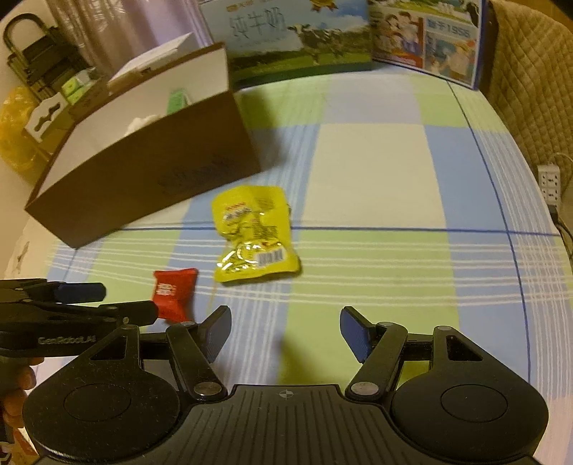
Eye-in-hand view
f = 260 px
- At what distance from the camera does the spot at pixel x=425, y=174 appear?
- 10.4 inches
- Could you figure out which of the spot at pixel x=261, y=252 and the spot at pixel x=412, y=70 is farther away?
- the spot at pixel x=412, y=70
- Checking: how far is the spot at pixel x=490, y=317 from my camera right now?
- 6.9 inches
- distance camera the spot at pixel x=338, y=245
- 9.7 inches
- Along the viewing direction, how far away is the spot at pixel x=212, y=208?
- 10.8 inches
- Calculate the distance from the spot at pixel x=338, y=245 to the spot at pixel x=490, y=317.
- 6.3 inches
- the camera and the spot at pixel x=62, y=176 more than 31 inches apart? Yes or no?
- no
